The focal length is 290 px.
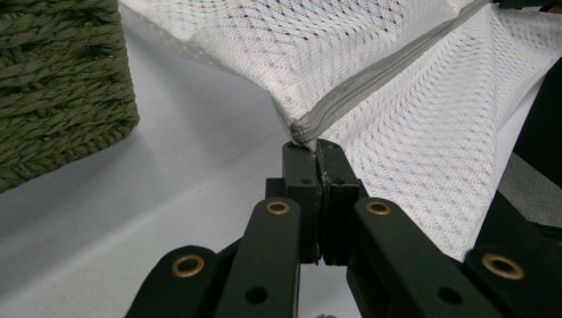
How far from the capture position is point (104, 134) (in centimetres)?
12.1

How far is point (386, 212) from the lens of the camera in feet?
0.226

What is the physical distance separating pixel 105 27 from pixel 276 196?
0.077m

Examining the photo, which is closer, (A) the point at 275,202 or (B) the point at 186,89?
(A) the point at 275,202

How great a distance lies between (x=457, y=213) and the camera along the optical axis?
13.6 centimetres

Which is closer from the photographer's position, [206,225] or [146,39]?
[206,225]

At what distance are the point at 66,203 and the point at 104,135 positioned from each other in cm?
3.0

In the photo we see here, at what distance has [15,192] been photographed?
108 millimetres

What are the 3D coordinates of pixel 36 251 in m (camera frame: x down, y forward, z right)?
(0.032, 0.099, -0.085)

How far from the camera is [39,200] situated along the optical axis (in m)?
0.108

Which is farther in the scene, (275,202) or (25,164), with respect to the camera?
(25,164)

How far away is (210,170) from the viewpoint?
136 millimetres

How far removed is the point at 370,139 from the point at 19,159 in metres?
0.147

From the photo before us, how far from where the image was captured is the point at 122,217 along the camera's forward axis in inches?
4.46

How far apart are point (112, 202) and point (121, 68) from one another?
0.173 feet

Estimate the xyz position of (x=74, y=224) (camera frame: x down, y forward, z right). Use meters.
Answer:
(0.025, 0.107, -0.078)

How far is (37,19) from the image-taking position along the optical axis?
0.257ft
